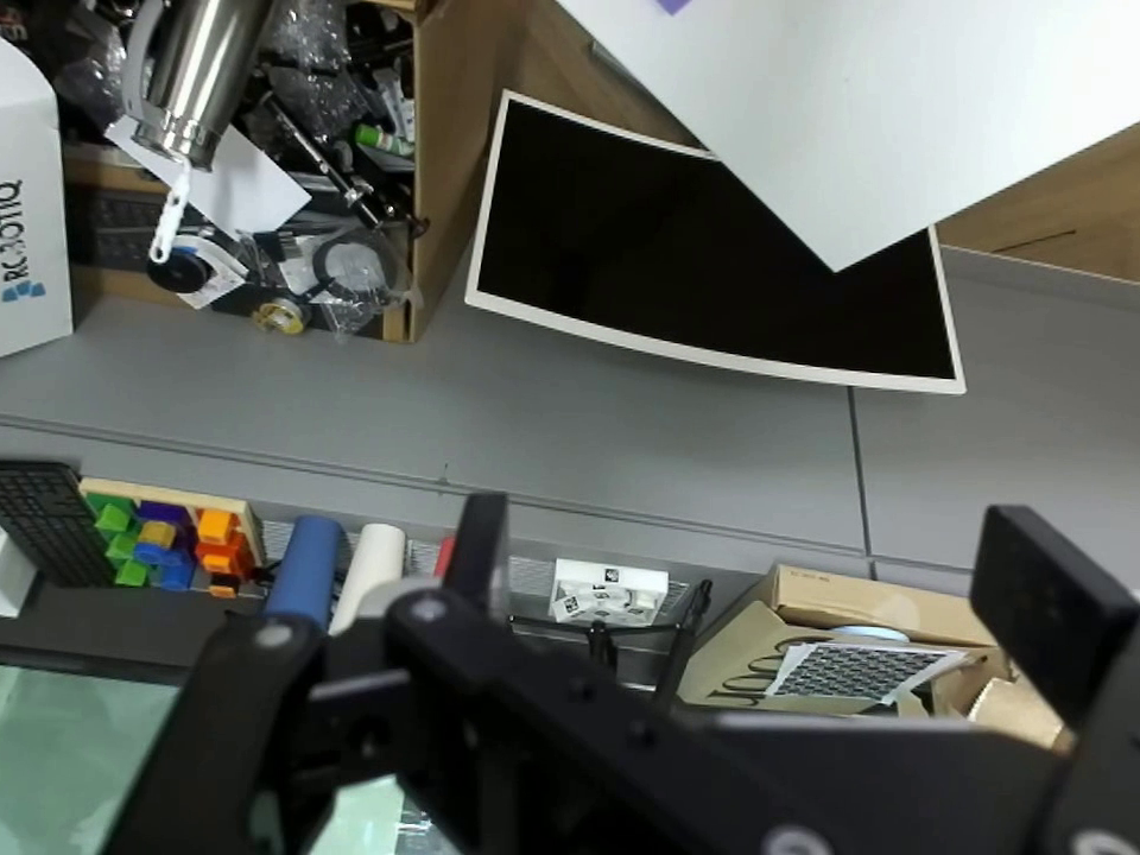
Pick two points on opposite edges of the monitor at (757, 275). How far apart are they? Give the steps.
Actual size ≈ 73.0 cm
Edges: (482, 195), (955, 334)
Size in pixels = √((955 − 482)² + (334 − 195)²) = 493 px
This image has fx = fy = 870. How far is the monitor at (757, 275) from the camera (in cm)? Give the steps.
Distance from the camera = focal length × actual size / size in pixels = 870 × 73.0 / 493 = 128.8 cm
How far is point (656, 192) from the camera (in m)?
1.345
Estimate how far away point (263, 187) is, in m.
1.094
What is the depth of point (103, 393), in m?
1.177
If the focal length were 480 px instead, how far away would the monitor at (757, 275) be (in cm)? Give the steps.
Distance from the camera = focal length × actual size / size in pixels = 480 × 73.0 / 493 = 71.1 cm
